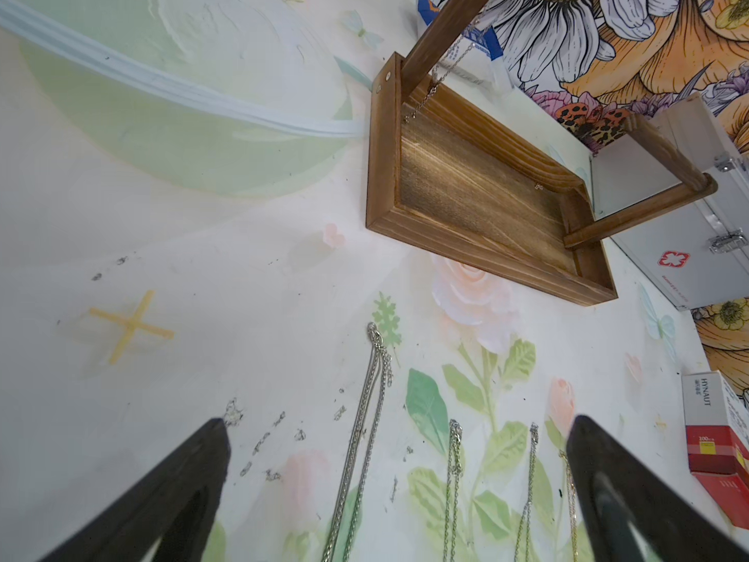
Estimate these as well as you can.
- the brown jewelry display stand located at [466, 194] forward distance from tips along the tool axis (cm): 26.8
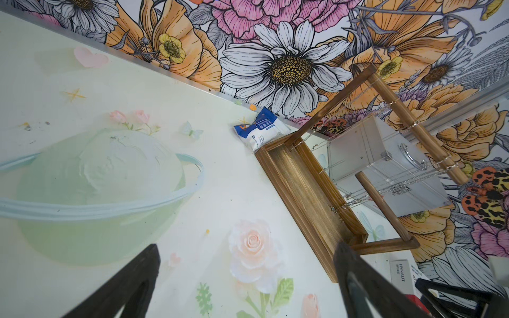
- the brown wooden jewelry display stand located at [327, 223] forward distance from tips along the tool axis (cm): 25.7
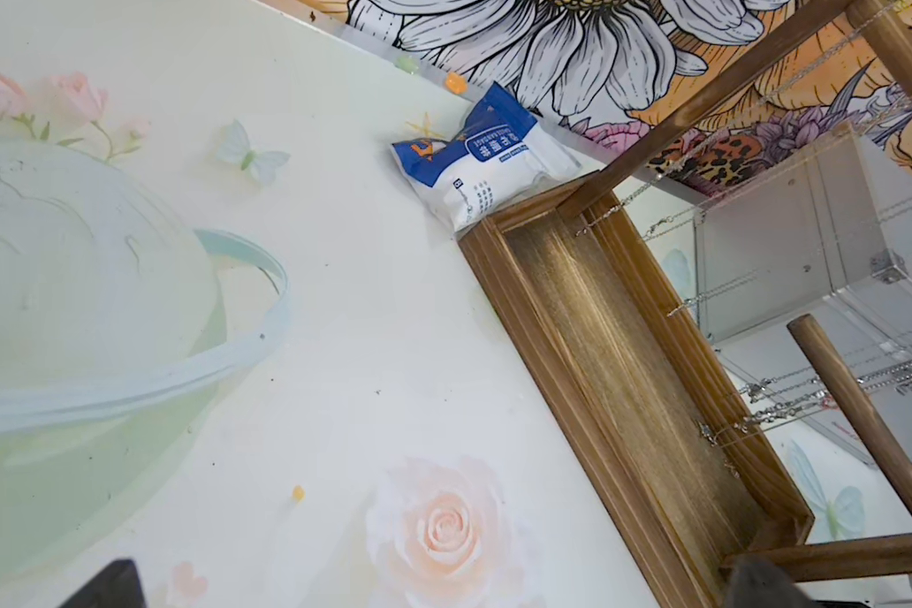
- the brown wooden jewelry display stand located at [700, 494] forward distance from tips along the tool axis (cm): 26.1
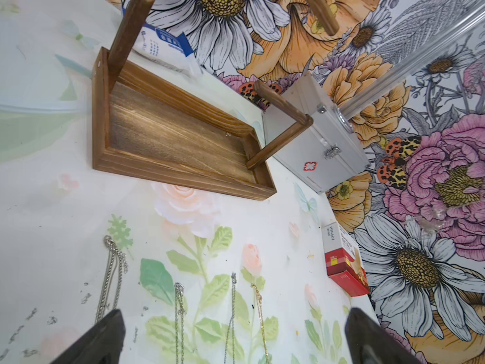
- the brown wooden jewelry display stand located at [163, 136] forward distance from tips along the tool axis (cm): 27.4
